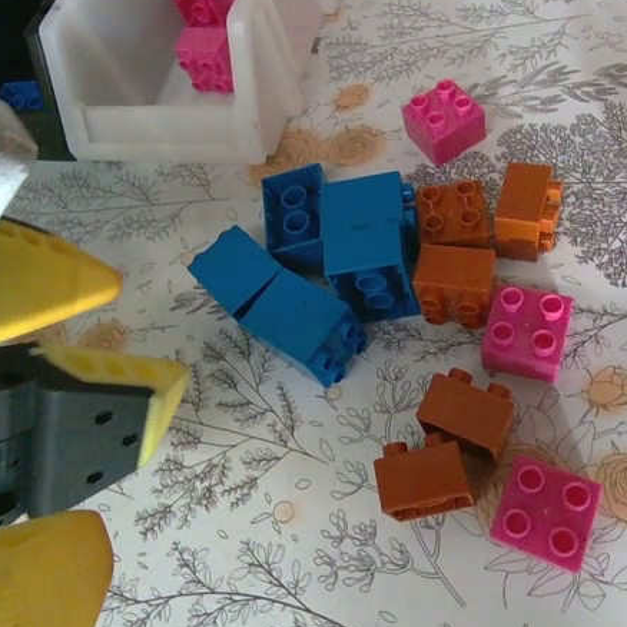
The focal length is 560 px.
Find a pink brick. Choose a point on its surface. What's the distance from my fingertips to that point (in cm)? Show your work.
Where the fingertips would meet: at (386, 536), depth: about 9.3 cm
Pink brick: at (548, 506), depth: about 19.4 cm
Forward = object depth - fingertip depth = 19.4 - 9.3 = 10.1 cm
Right of the fingertips: about 5.8 cm
Down from the fingertips: about 2.8 cm
Total distance = sqrt(forward^2 + right^2 + down^2) = sqrt(10.1^2 + 5.8^2 + 2.8^2) = 12.0 cm
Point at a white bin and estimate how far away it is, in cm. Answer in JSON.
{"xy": [179, 126], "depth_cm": 29.1}
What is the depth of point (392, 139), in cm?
31.0
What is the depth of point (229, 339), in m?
0.276
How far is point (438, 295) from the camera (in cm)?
23.3
